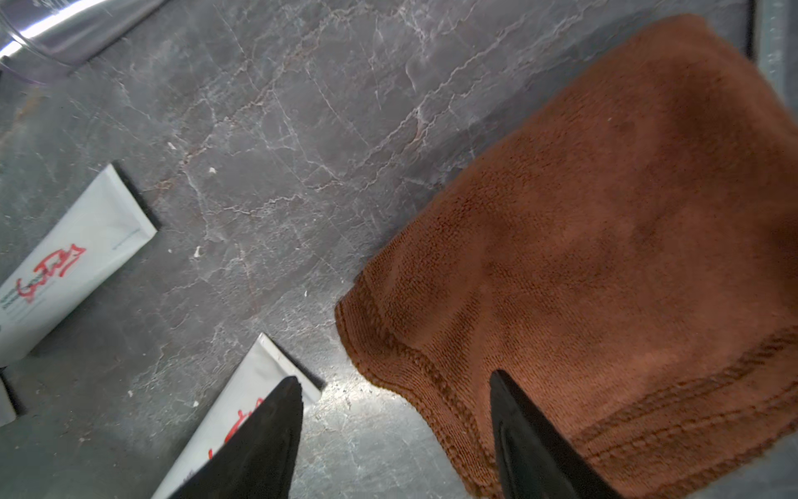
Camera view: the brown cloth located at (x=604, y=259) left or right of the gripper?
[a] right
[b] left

[a]

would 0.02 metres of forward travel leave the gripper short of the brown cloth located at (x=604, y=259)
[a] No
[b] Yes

[b]

